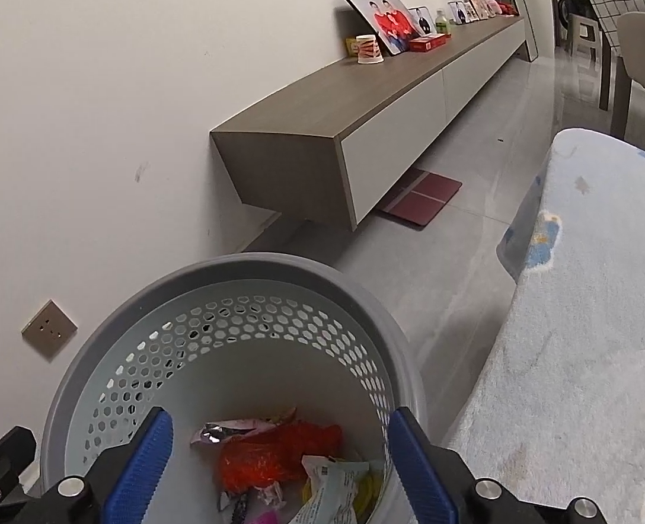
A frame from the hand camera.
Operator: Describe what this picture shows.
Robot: A gripper with blue pads is positioned over a grey bin holding wrappers and a red plastic bag, with a long low wall-mounted cabinet and a cloth-covered surface nearby in a tiled room.
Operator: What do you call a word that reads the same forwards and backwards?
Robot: A palindrome.
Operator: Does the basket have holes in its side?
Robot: Yes, it does.
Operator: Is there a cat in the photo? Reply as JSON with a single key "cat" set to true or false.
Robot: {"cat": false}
Operator: How far into the scene is pixel (357, 341), counting from the camera in cm? Just the number.
Robot: 24.0
Operator: what's the real distance the point seen at (329, 497) to pixel (357, 341)
Report lengths in cm. Just the number.
Robot: 19.2
Operator: What's the depth of the point seen at (329, 497) in this frame in cm? Just the number.
Robot: 30.8
